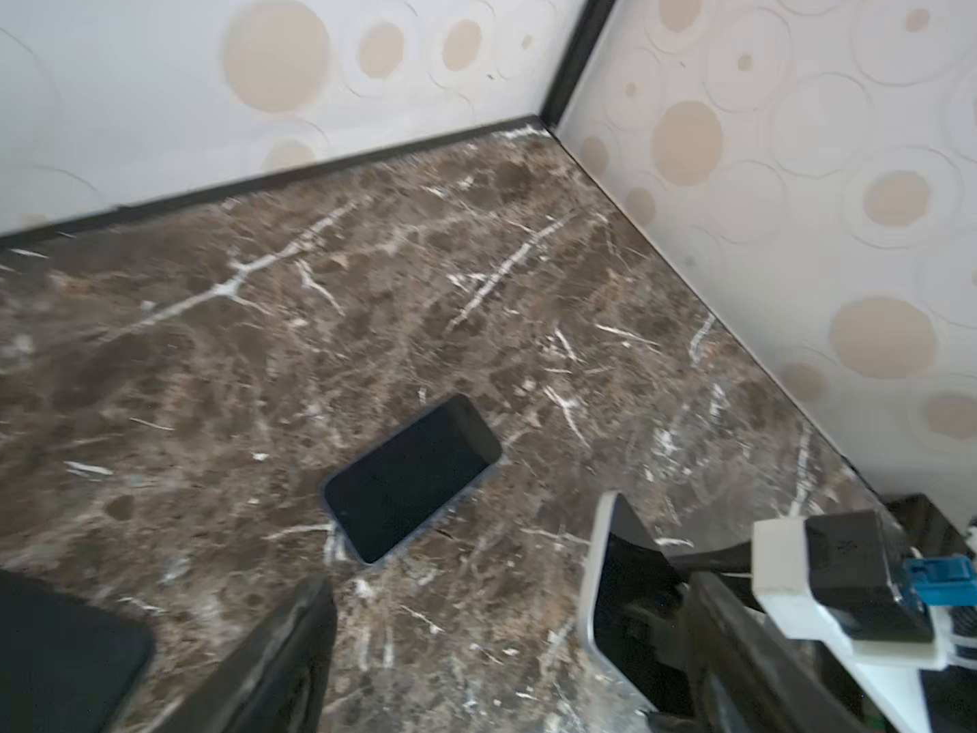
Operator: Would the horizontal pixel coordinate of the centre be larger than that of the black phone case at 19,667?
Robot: Yes.
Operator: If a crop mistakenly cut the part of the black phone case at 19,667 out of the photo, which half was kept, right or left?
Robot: Right.
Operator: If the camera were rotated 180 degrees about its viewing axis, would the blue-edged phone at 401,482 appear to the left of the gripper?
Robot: No.
